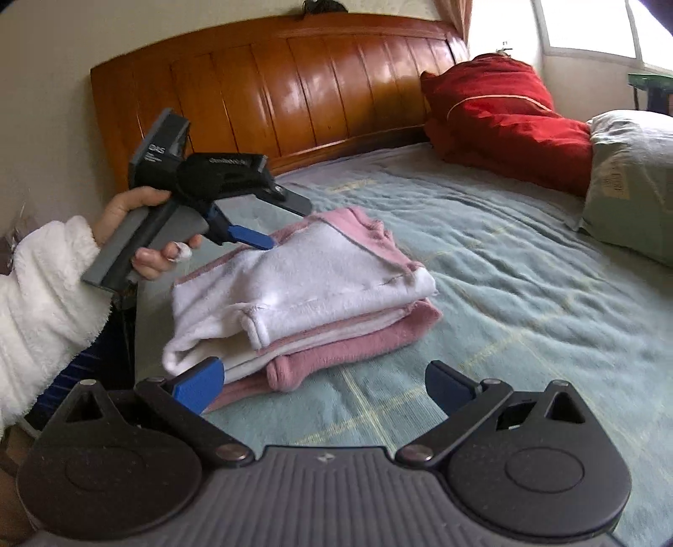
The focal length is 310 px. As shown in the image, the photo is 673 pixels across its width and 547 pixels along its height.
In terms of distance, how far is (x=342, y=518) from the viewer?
0.133 ft

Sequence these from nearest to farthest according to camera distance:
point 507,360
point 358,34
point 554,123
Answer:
point 507,360 < point 554,123 < point 358,34

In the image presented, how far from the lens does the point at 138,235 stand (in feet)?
0.822

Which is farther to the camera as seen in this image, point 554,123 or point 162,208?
point 554,123

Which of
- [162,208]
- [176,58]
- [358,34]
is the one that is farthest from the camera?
[358,34]

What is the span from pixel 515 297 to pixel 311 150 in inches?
33.23

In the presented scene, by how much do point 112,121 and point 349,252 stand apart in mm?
833

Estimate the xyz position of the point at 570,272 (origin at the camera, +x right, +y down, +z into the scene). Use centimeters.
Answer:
(30.7, -2.0, 30.2)

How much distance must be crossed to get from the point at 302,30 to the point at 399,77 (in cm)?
41.1

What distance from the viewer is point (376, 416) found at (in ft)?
0.697

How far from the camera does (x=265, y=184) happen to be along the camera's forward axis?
0.252 meters

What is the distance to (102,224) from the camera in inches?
9.73

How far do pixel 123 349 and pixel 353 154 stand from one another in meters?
0.930

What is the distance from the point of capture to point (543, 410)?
0.218 feet

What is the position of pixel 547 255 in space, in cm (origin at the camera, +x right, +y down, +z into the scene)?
(29.8, -4.4, 34.0)

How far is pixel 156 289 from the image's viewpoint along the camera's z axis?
450 mm

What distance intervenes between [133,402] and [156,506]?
0.159 feet

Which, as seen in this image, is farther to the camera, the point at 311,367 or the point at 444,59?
the point at 444,59

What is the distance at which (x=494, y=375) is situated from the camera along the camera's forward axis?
0.713 ft

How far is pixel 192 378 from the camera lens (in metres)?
0.103

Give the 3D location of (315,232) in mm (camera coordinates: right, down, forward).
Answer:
(-12, -67, 369)

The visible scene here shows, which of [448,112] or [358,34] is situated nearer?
[448,112]

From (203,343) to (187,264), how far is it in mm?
298
